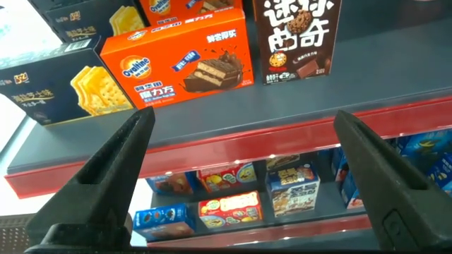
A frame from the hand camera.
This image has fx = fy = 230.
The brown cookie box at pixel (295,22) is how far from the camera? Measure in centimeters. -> 25.5 centimetres.
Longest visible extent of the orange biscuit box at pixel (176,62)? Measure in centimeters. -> 17.2 centimetres.
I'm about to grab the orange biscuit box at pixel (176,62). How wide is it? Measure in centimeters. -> 10.3 centimetres.
